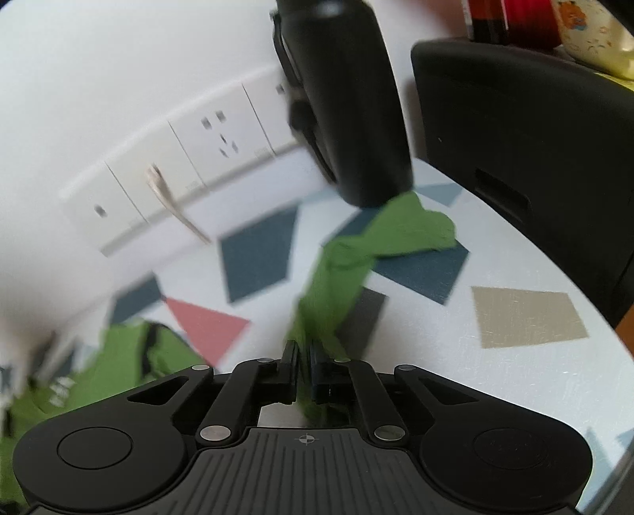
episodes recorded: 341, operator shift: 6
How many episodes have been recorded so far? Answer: So far, 341 episodes have been recorded.
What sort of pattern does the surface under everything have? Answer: White with scattered coloured geometric shapes
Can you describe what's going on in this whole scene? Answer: A black gripper reaches in from the bottom of the view over a white surface patterned with coloured shapes. A strip of green cloth lies ahead of it near a black bottle, and more green fabric sits at the left. White wall sockets with something plugged in run along the wall behind, and a black object stands at the right.
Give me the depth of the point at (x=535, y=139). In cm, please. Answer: 15.4
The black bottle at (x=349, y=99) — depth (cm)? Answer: 20.8
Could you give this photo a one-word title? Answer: Tabletop
